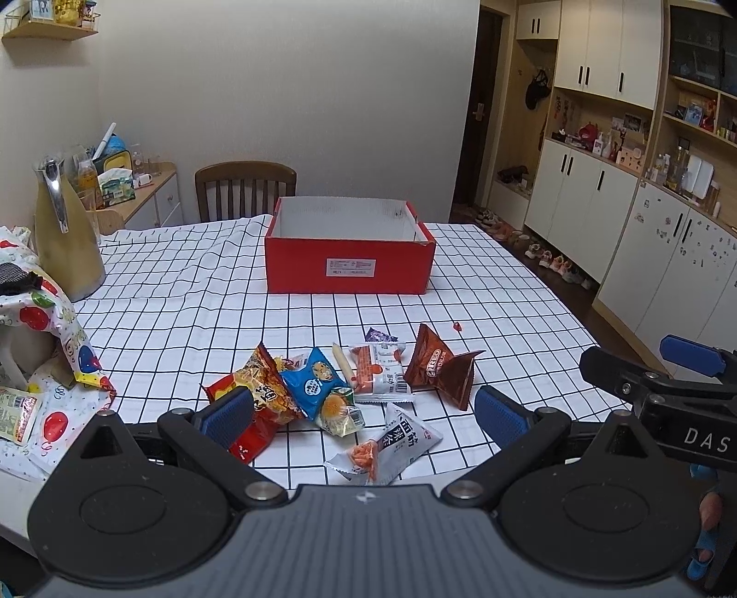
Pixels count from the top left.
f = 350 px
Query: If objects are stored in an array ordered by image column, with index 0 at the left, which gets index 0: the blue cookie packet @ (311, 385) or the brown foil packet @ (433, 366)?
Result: the blue cookie packet
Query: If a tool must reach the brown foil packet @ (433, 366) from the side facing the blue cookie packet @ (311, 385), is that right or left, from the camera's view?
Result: left
